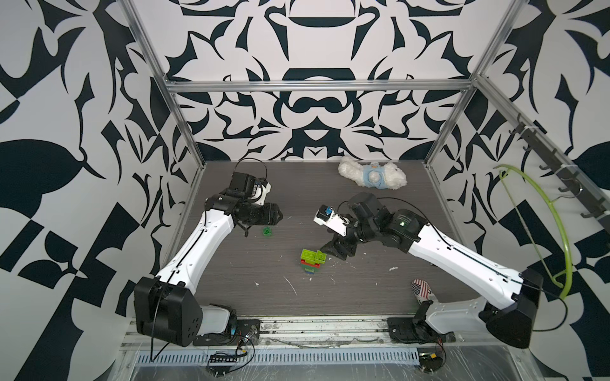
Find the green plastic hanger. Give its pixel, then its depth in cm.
(502, 173), 80.0 cm
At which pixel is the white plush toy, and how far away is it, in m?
(373, 175), 1.014 m
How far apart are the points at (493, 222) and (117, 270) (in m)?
1.244
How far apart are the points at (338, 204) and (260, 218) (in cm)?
24.1
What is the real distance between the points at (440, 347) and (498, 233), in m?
0.404
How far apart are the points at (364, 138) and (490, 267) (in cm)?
82.9
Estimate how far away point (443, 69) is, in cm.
92.5
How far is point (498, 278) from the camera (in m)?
0.424
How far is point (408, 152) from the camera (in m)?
1.244
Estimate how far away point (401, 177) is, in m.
1.051
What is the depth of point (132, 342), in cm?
73.6
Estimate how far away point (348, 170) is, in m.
1.047
